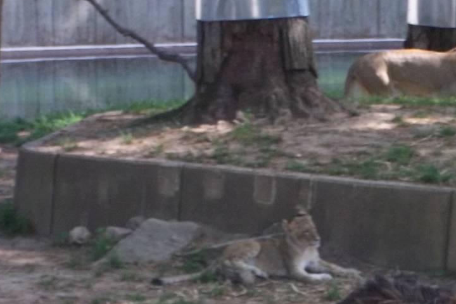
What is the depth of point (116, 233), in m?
29.150
